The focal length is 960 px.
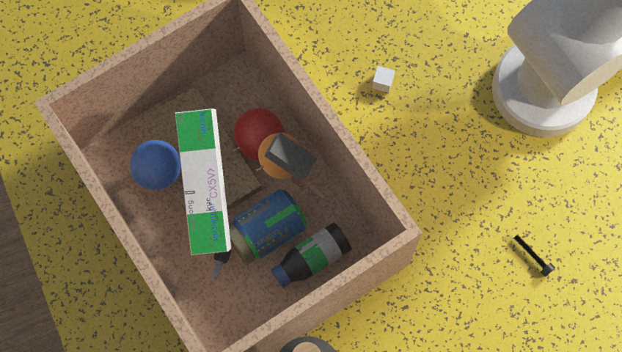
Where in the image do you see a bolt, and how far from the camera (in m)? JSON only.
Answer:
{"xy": [535, 256], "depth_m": 1.276}

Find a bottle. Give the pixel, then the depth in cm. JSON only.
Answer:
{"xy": [312, 255], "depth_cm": 124.4}

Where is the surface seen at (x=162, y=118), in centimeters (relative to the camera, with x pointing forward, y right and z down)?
(132.7, -20.6, -8.0)

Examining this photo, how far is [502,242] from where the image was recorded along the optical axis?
4.251 ft

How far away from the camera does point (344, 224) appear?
51.25 inches

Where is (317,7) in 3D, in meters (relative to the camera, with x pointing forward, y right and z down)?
(1.406, 0.009, -0.247)

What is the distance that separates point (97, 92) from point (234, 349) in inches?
15.04

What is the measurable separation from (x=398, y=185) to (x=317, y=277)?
0.17 meters

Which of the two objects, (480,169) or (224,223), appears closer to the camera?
(224,223)

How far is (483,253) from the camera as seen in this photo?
129.1cm

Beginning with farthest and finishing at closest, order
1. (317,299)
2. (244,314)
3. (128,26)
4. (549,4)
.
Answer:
1. (128,26)
2. (244,314)
3. (549,4)
4. (317,299)

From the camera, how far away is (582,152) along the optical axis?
1.33m

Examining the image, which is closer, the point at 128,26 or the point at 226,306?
the point at 226,306

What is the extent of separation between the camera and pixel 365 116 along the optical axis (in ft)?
4.44

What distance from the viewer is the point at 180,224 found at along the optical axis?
130.3cm

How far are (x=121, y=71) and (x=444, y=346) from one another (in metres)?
0.55

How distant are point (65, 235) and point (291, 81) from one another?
37.6 cm

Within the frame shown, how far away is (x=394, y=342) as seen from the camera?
49.41 inches

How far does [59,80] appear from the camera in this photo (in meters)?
1.37
